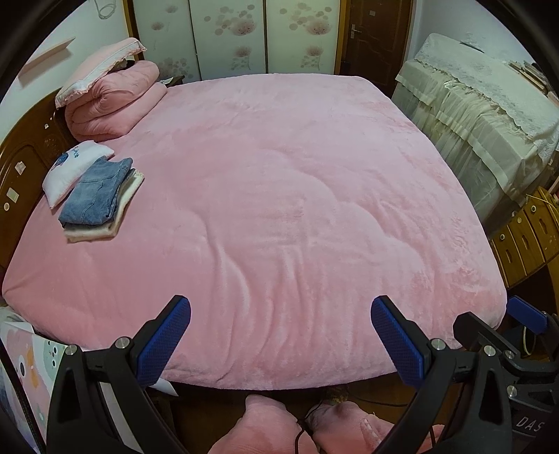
Along the camera's viewing axis, the point at <428, 114> is 1.125 m out.
Measured in 3D, the distance from the point at <241, 365> to the point at <382, 189> is 0.636 m.
The range from the camera to the point at <450, 301> is 0.423 m.
Of the point at <283, 226> and the point at <301, 300>, the one nearer the lens is the point at <301, 300>.
The point at <382, 189> lies at roughly 0.626 m from the camera.
The range from the camera to the point at <241, 365> is 0.404 m.
Measured in 3D, the distance from the point at <428, 114> to the point at <283, 226> is 1.550 m.
The direct distance between the point at <393, 138> and the point at <450, 301> works out to 0.706 m.
